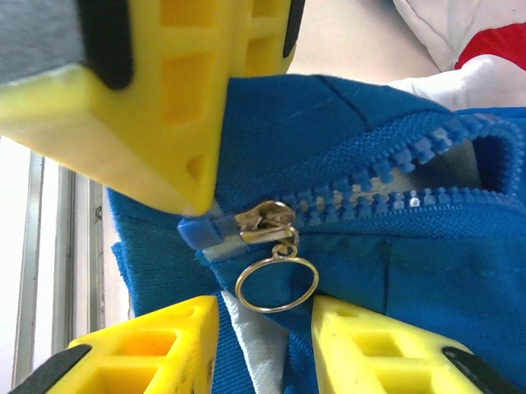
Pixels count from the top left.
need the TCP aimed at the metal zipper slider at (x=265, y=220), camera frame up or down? Up
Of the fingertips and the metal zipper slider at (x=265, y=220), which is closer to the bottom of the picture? The fingertips
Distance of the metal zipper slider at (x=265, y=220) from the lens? Around 6.7 centimeters
